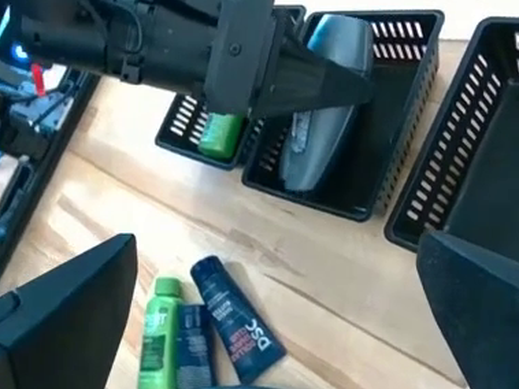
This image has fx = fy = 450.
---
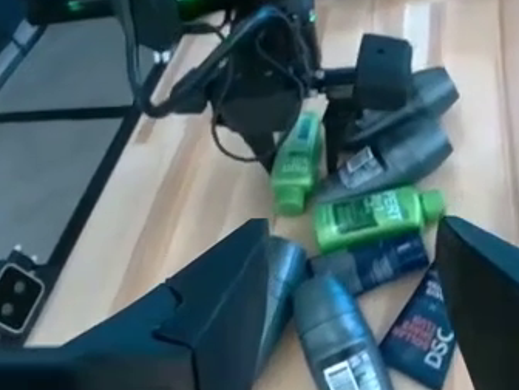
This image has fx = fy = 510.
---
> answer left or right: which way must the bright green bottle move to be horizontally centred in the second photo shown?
left
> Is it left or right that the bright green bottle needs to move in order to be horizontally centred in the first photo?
right
